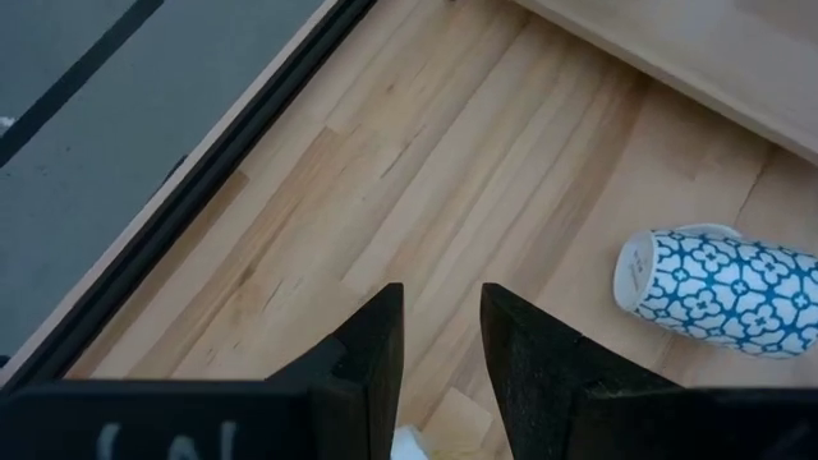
[request] Suppose a toy car drives from the blue-and-white patterned mug at (722,286) straight to the photo's left side. Does it have to cross the middle of the photo?
[reply] yes
[request] If I push the wooden board at (729,50) from its left side, will it move away from the centre or toward the centre of the photo?
[reply] away from the centre
[request] In the camera image, with column numbers increasing leftward, does the blue-and-white patterned mug at (722,286) have a smaller or larger column number than the gripper?
[reply] smaller
